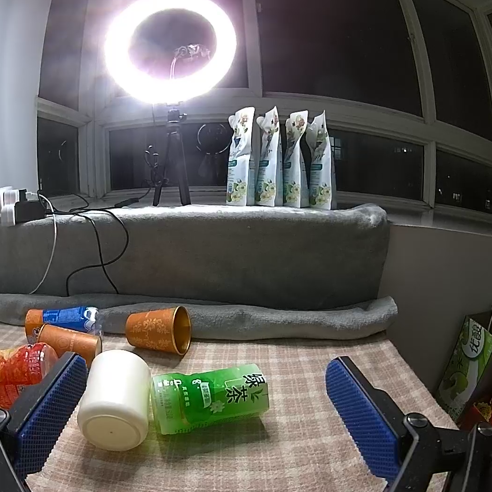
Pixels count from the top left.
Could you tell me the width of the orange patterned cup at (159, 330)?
approximately 61 mm
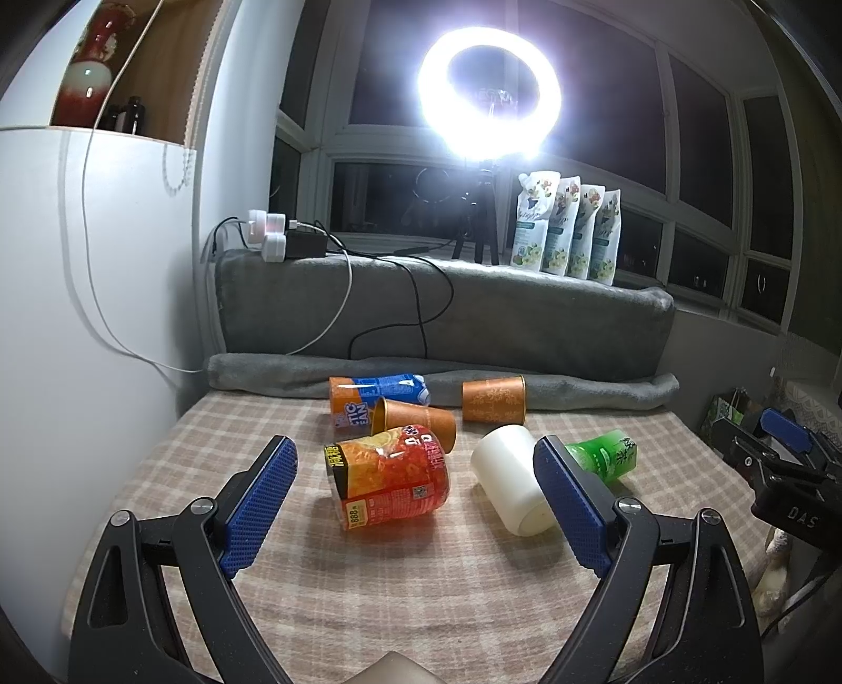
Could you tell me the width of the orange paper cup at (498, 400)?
approximately 60 mm
